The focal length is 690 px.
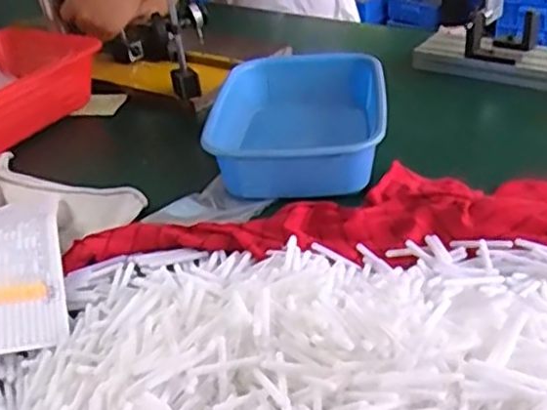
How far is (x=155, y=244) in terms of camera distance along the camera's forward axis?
0.700 m

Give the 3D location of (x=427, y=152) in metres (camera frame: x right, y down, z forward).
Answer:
(0.243, -0.083, 1.083)

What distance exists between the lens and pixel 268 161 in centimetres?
73.8

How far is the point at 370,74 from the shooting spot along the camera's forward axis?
3.060 feet

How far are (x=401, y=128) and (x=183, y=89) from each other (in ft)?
1.118

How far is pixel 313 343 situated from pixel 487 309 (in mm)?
134

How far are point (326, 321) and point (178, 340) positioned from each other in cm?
11.4

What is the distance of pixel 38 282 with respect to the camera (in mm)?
643

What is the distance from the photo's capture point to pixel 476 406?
46.0 centimetres

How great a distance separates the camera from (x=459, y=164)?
1.088 meters

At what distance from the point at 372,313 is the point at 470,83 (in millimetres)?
620

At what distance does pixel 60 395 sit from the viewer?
0.520m

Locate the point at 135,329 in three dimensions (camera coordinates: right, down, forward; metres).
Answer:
(-0.111, 0.100, 0.563)

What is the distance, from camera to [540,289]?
22.01 inches

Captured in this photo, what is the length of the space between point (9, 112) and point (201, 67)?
0.302 meters

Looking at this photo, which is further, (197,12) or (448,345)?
(197,12)

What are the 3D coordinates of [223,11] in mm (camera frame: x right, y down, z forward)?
(-101, -390, 1397)

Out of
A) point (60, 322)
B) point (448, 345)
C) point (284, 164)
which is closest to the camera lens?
point (448, 345)

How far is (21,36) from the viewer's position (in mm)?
1120

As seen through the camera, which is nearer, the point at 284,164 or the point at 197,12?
the point at 284,164

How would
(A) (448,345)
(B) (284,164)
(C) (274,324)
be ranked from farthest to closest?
(B) (284,164) → (C) (274,324) → (A) (448,345)

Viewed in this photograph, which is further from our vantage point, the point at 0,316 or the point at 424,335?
the point at 0,316

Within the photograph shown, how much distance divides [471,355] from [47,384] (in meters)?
0.320
